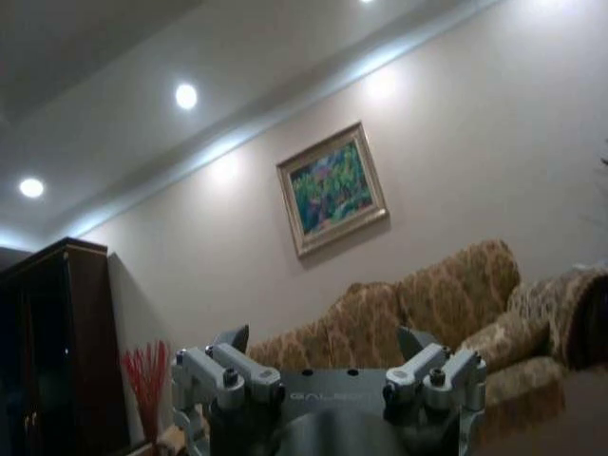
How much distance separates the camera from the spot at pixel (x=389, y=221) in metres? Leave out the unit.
2.51
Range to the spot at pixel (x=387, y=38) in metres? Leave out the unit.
2.71
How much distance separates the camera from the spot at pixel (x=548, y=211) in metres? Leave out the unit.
2.28
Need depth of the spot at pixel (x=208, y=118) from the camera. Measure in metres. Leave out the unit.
2.83
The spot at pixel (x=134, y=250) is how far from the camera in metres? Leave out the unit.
2.97
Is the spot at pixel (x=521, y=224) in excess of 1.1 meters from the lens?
yep
